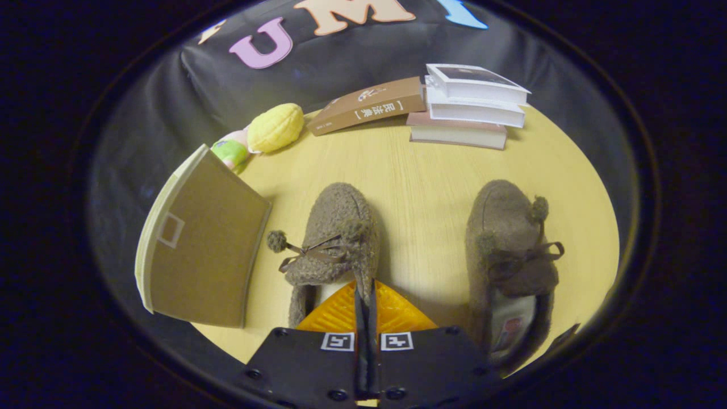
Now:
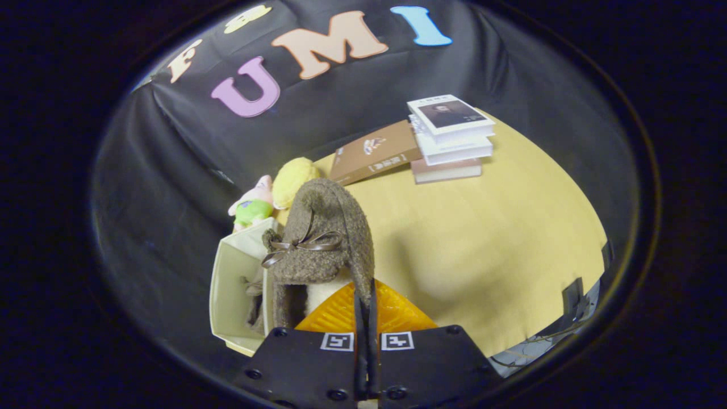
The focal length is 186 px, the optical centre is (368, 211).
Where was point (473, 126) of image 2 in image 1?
[501, 87]
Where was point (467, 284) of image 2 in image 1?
[437, 305]
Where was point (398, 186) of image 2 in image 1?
[387, 141]
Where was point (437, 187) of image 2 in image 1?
[438, 150]
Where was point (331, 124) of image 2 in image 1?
[340, 79]
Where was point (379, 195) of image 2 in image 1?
[361, 150]
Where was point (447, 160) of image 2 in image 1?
[458, 117]
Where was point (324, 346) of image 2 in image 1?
on the gripper
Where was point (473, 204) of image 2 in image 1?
[484, 180]
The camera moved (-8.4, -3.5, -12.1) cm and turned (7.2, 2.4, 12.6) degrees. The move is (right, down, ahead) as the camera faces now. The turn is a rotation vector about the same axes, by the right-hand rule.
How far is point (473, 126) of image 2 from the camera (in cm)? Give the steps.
Same point in image 1: (501, 87)
Lens distortion: too large to triangulate
Depth ≈ 33.4 cm
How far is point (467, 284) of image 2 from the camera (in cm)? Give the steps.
Same point in image 1: (437, 305)
Lens distortion: too large to triangulate
Depth ≈ 26.9 cm
